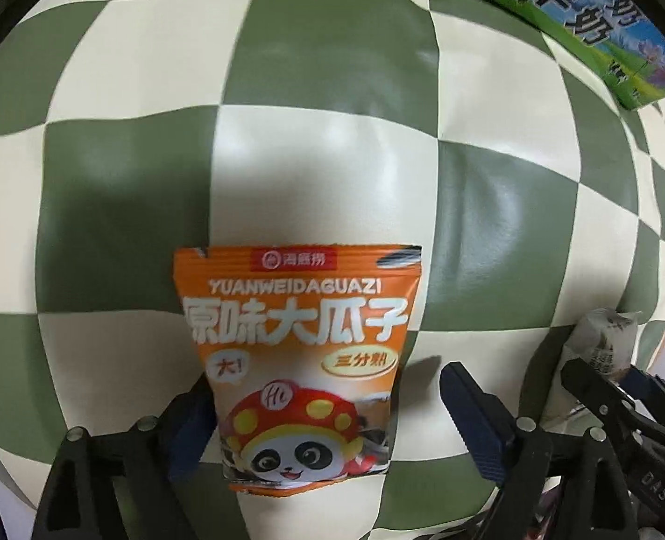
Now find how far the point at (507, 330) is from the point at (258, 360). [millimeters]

Around 97 mm.

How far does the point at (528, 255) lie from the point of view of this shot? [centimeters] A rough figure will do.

Its depth is about 9 cm.

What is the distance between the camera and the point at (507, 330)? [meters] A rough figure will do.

Close to 0.10 m.

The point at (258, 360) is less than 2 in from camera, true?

No

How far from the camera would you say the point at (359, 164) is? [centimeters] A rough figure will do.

Close to 8 cm.

